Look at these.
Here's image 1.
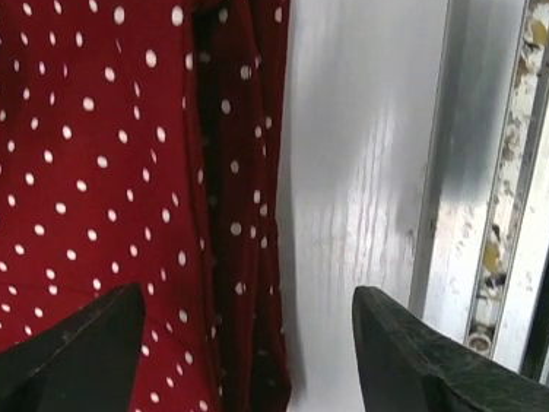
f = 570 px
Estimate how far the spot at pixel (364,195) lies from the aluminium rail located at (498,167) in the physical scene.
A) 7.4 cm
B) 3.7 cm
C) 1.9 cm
B
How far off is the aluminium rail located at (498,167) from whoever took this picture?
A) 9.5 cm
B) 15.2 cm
B
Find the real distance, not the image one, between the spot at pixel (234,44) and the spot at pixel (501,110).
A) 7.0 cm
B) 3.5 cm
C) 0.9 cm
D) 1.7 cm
A
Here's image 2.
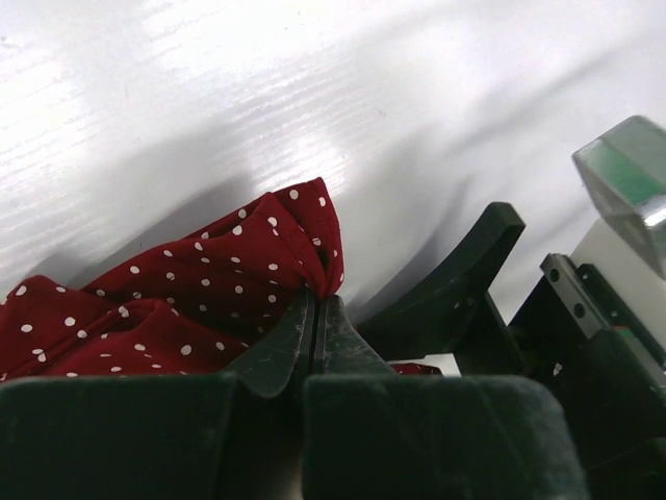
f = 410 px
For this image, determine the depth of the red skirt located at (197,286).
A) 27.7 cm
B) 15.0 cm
B
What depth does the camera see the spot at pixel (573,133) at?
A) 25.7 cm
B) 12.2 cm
A
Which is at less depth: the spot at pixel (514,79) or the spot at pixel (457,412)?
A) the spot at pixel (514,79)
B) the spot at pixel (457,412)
B
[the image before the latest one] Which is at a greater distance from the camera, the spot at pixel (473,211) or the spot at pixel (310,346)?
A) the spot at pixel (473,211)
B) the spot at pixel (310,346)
B
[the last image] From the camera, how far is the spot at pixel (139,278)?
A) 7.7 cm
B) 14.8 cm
B
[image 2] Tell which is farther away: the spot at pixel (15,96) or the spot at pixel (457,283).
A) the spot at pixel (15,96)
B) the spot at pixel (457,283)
B
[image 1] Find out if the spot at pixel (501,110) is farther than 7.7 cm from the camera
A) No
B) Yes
B
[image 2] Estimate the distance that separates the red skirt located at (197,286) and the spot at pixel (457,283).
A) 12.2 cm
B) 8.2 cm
A
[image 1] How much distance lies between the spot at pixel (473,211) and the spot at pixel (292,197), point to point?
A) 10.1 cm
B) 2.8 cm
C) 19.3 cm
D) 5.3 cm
D
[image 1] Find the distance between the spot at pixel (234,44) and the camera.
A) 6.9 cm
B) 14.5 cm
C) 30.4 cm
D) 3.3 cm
B
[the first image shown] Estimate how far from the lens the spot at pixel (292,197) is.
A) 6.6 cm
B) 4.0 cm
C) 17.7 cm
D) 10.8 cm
C
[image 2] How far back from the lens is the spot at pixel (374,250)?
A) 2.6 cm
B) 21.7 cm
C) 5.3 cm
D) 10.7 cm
B
